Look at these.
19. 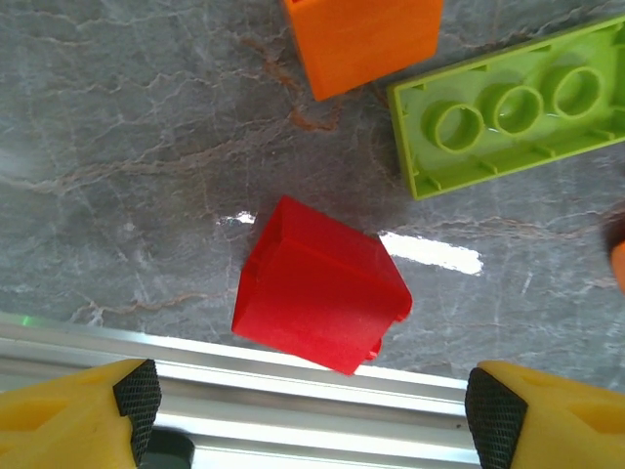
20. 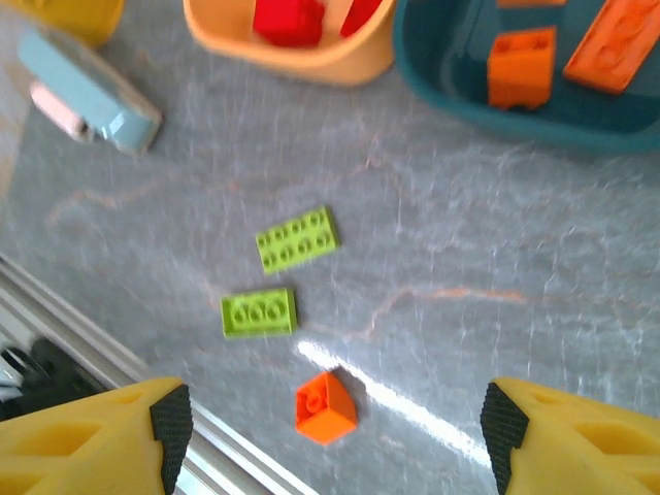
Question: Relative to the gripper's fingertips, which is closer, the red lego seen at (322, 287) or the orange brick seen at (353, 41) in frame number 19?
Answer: red lego

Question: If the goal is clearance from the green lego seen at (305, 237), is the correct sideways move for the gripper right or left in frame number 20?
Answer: right

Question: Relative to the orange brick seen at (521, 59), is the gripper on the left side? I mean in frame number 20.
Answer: yes

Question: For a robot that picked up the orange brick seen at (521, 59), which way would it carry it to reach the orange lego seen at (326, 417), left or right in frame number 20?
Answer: left

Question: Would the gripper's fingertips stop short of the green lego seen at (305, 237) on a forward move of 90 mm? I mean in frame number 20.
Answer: yes

